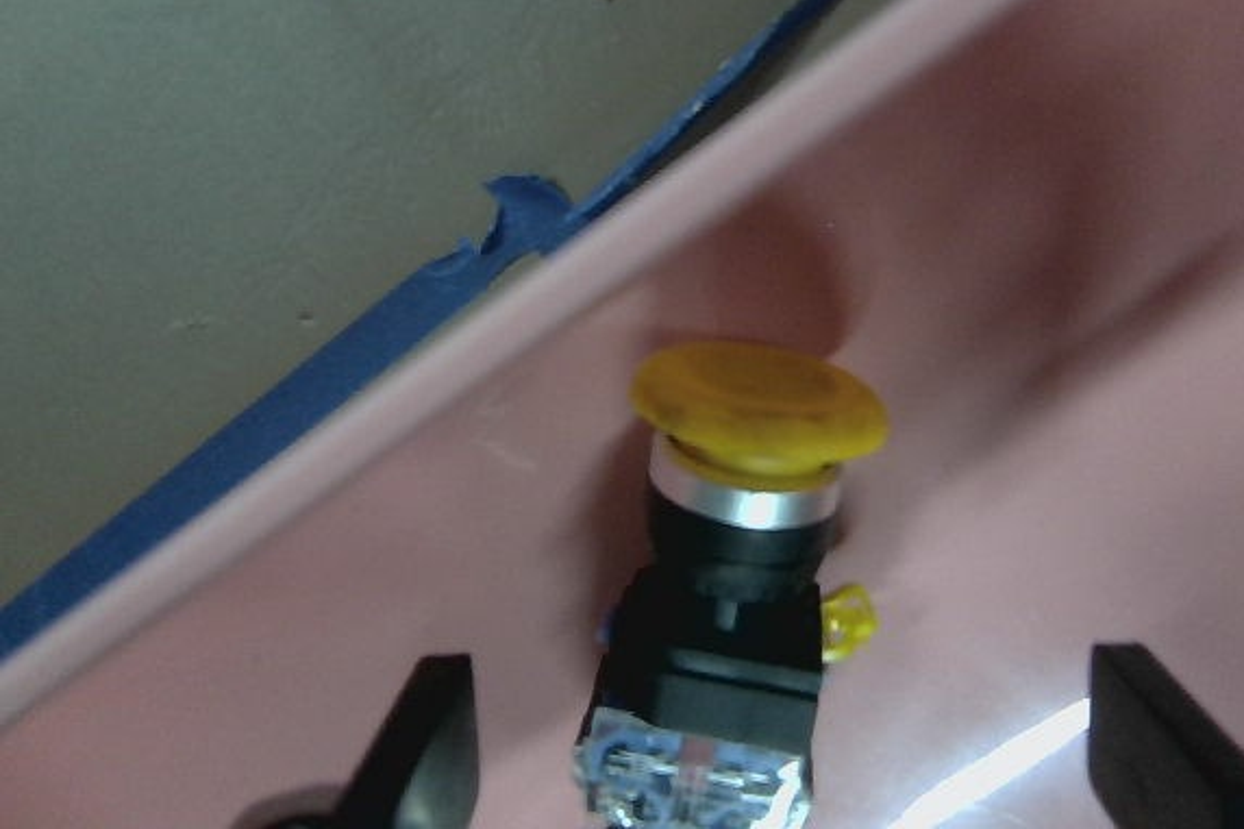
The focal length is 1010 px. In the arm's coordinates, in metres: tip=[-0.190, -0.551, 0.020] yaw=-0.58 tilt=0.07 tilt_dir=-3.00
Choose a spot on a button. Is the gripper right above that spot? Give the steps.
Button: at (736, 547)
Where the gripper would land: (775, 674)
Offset right in the picture ≈ -0.005 m
Offset up in the picture ≈ 0.026 m
Picture right, in the arm's axes = (cos(yaw), sin(yaw)) = (cos(-0.58), sin(-0.58)) = (0.836, -0.548)
Picture up, in the arm's axes = (-sin(yaw), cos(yaw)) = (0.548, 0.836)
Move = offset right · picture right + offset up · picture up = -0.005 · (0.836, -0.548) + 0.026 · (0.548, 0.836) = (0.010, 0.024) m
New position = tip + move = (-0.190, -0.551) + (0.010, 0.024) = (-0.180, -0.527) m
Distance to move = √(0.010² + 0.024²) = 0.026 m
Lined up (within 0.02 m)? 0.026 ≥ 0.02, so no
